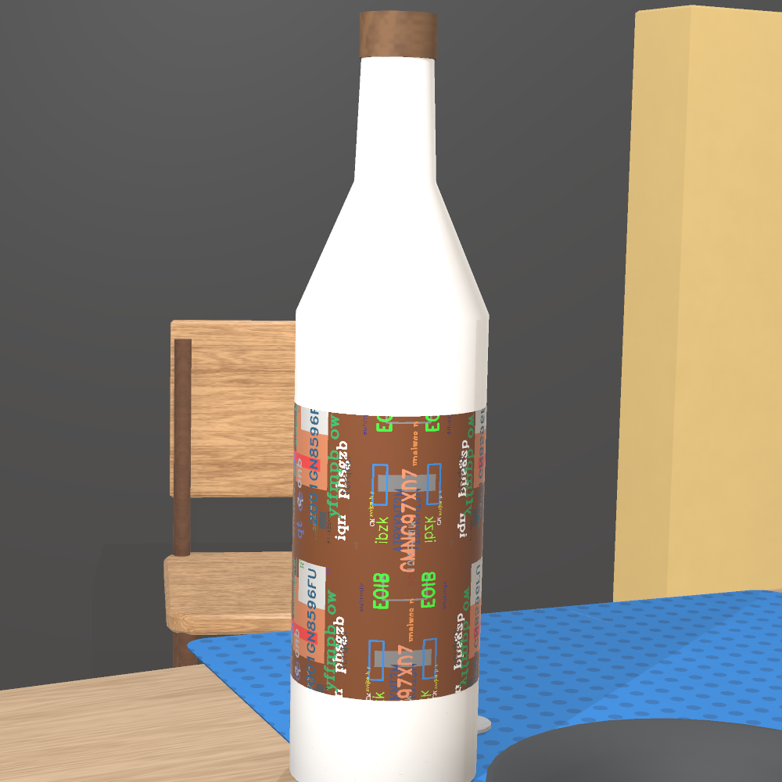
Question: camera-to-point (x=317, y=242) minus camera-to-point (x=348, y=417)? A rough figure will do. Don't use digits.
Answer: two hundred thirty-seven centimetres

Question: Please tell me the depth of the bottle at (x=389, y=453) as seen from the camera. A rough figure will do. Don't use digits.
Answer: sixty-five centimetres

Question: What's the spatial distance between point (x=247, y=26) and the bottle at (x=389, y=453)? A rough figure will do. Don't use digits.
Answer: two hundred forty-one centimetres

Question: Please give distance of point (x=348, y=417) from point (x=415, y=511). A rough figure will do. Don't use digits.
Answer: four centimetres

